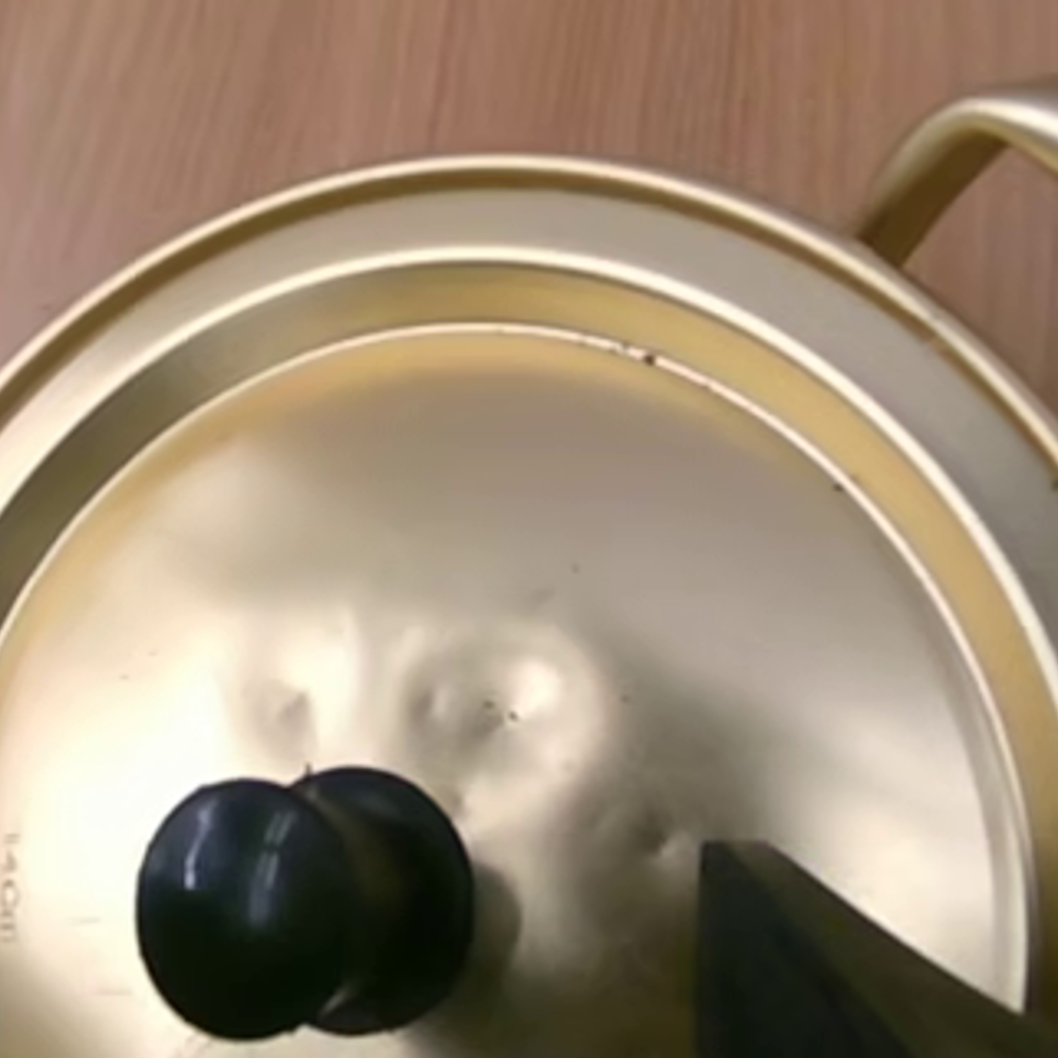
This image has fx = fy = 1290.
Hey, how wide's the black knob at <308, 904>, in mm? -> 22 mm
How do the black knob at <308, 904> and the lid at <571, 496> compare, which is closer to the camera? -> The black knob
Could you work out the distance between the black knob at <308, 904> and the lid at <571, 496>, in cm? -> 5.7 cm
